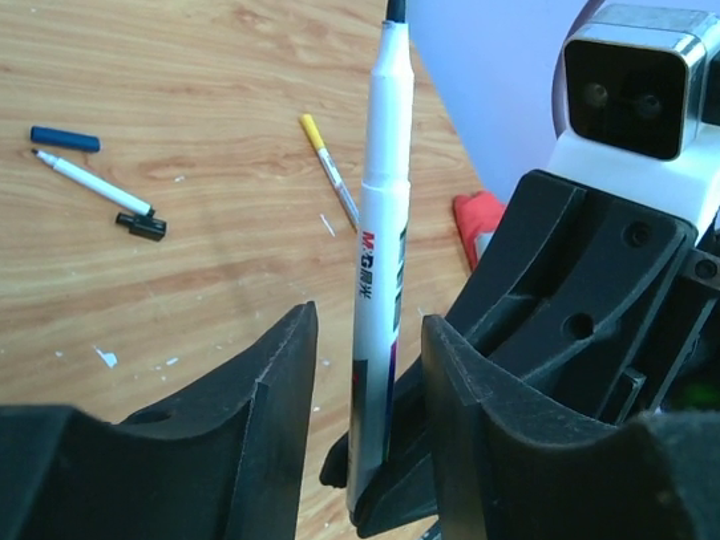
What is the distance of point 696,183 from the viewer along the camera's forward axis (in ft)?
0.52

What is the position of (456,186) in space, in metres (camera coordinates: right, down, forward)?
(0.141, -0.122, 0.752)

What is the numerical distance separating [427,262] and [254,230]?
0.24 metres

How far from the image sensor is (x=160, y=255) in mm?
383

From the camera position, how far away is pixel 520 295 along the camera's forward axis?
164 millimetres

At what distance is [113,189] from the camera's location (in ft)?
1.21

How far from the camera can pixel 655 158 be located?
0.17m

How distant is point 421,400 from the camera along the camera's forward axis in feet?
0.48

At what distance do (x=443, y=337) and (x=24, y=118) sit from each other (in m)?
0.36

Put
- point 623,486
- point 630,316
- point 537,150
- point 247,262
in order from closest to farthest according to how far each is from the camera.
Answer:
point 623,486
point 630,316
point 247,262
point 537,150

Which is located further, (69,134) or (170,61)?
(170,61)

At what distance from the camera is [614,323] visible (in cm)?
15.3

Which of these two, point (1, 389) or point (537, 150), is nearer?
point (1, 389)

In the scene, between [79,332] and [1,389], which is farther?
[79,332]

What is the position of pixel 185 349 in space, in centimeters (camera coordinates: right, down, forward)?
(-12.3, 5.6, 36.8)

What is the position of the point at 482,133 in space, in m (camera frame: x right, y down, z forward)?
(0.205, -0.228, 0.856)

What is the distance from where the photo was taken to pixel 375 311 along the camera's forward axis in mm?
127

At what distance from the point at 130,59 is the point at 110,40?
20 millimetres

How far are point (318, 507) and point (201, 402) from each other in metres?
0.34

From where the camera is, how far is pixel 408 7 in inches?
35.84

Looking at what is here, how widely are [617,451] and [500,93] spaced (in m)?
0.87

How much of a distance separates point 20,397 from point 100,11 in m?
0.32

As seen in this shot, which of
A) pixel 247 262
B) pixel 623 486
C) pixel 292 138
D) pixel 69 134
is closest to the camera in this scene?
pixel 623 486
